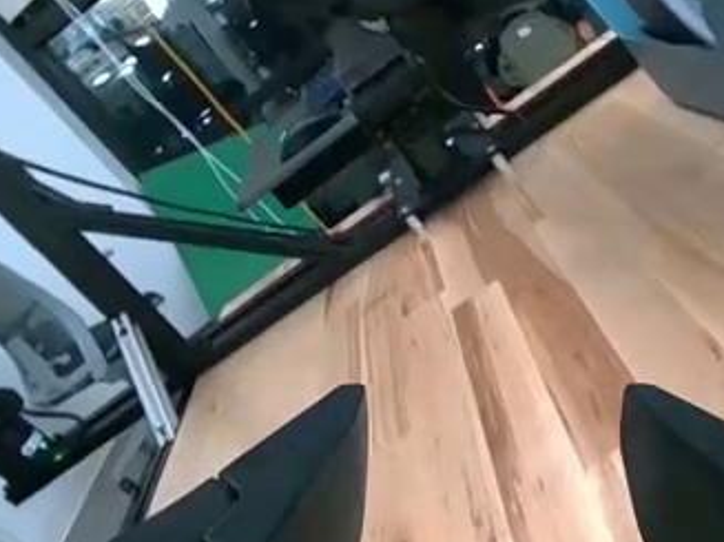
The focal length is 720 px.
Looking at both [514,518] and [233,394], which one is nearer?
[514,518]

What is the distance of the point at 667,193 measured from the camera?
1.577 ft

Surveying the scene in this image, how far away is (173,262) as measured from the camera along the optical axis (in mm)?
3647

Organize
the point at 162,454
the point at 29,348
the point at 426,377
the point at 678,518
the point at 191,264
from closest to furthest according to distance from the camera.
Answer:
the point at 678,518 < the point at 426,377 < the point at 162,454 < the point at 29,348 < the point at 191,264

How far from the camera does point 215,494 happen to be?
0.071m

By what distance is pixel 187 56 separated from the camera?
3.575 m

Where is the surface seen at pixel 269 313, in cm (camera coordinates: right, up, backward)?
(-10.2, -4.8, -82.4)

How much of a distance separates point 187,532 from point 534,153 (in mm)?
682

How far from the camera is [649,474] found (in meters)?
0.091

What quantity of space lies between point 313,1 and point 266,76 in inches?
129.08

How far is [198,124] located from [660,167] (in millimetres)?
3423

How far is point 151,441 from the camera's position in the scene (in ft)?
2.532

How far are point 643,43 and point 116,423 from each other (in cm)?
70.7

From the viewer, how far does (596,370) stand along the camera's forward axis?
0.384 meters

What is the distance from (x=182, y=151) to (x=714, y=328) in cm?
371.9

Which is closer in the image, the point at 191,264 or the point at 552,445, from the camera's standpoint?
the point at 552,445

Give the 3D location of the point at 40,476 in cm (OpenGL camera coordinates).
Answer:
(-38.4, -24.9, -90.1)

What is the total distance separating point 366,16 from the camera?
0.431 metres

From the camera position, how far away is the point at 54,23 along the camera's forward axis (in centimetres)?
362.3

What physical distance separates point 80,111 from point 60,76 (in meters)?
0.185

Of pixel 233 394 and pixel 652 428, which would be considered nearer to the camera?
pixel 652 428

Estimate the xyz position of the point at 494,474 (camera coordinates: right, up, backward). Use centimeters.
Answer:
(7.1, -10.9, -37.5)

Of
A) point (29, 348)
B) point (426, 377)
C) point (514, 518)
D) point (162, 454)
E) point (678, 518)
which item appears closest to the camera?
point (678, 518)
